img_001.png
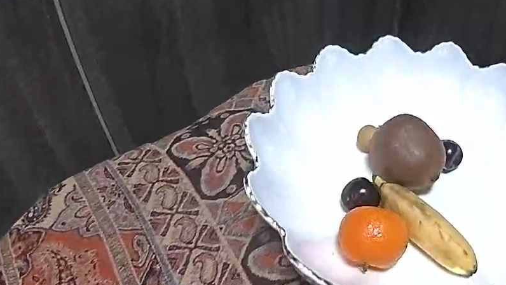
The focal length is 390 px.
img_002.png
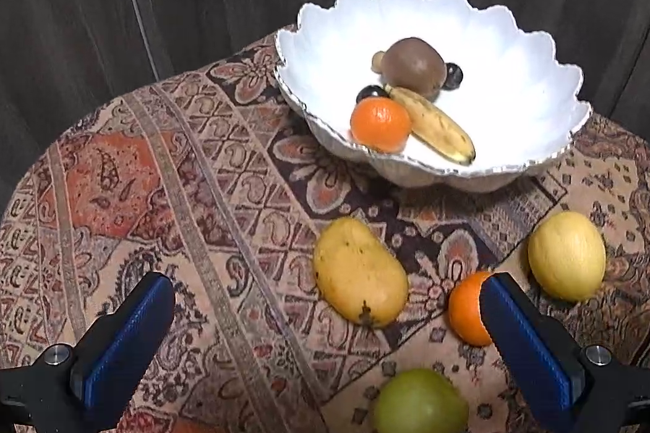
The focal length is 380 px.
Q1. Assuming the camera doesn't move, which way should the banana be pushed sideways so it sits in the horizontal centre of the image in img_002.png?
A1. left

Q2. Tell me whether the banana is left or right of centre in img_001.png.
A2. right

